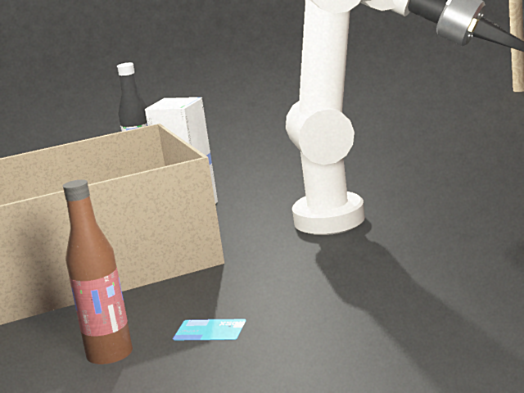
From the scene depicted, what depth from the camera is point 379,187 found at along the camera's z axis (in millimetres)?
1715

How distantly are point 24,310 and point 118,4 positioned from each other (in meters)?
3.502

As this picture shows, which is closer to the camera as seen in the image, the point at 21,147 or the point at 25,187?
the point at 25,187

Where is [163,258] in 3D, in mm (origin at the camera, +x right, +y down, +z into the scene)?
(-146, 92, 1444)

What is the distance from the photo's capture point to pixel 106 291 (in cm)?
119.8

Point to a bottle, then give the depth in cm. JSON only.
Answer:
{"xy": [94, 281], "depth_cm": 118.9}

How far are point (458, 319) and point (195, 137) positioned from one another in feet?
2.090

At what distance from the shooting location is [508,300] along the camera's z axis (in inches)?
49.09

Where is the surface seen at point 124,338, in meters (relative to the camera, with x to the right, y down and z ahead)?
(-0.173, 0.180, 1.231)

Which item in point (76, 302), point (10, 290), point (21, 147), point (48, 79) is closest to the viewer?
point (76, 302)

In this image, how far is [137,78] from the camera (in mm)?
2926

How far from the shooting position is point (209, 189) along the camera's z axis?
144.2cm

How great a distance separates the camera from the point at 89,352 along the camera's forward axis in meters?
1.228

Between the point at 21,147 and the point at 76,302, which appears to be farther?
the point at 21,147

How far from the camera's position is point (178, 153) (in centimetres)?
156.5

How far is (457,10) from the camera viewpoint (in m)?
1.556

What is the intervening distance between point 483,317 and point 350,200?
16.19 inches

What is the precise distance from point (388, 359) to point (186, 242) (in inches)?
16.58
